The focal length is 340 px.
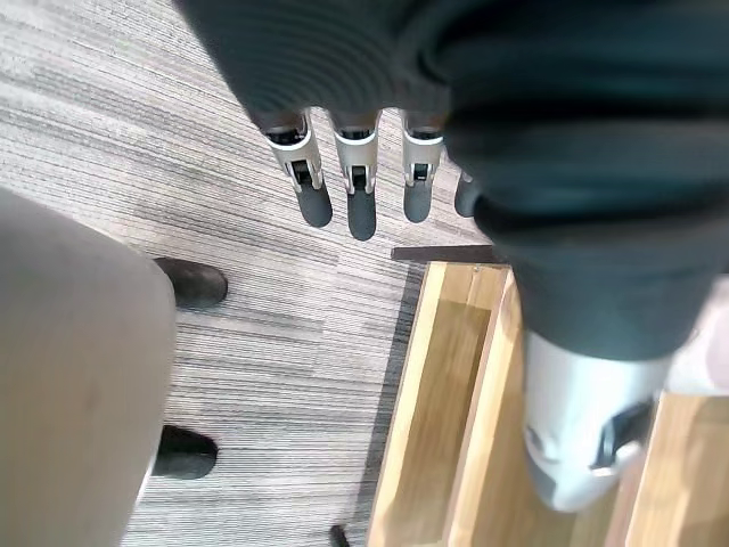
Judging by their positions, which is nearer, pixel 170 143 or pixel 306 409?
pixel 170 143

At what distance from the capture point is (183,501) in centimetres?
54.0

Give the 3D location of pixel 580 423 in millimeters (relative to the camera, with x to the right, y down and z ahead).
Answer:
(39, 26, 66)

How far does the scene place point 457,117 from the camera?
0.062 meters

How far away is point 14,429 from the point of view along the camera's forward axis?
0.118 m

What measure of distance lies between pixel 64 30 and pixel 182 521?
2.327ft

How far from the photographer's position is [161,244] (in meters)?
0.496

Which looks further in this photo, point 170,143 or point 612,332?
point 170,143

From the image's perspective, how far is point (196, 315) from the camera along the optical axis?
523 mm

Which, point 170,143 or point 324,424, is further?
point 324,424

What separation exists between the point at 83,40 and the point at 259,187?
0.272m

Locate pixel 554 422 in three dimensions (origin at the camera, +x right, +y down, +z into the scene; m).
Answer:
(0.036, 0.028, 0.069)

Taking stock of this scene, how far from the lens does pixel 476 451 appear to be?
0.405 meters

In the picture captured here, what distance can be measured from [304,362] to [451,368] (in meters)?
0.254

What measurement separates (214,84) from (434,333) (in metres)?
0.505

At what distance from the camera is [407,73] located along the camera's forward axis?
66 mm

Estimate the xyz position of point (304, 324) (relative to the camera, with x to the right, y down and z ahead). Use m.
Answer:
(-0.118, 0.069, 0.591)

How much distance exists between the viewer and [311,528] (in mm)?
632

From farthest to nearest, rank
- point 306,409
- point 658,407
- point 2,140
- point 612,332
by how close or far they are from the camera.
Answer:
1. point 306,409
2. point 2,140
3. point 658,407
4. point 612,332

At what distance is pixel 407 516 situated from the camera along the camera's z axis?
1.903 ft

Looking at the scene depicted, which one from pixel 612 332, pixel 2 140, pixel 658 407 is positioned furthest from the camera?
pixel 2 140

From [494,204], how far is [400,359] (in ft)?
2.077

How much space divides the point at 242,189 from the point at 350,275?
0.732 feet
